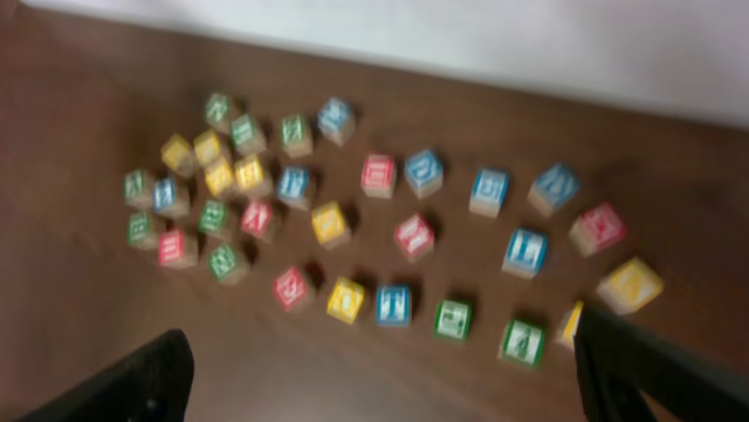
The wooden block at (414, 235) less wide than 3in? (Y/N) Y
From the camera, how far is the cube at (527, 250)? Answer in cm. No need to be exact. 35cm
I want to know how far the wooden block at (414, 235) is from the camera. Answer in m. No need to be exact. 0.38m
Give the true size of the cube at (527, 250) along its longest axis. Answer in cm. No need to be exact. 4cm
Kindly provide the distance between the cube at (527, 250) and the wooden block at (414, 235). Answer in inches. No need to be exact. 4in
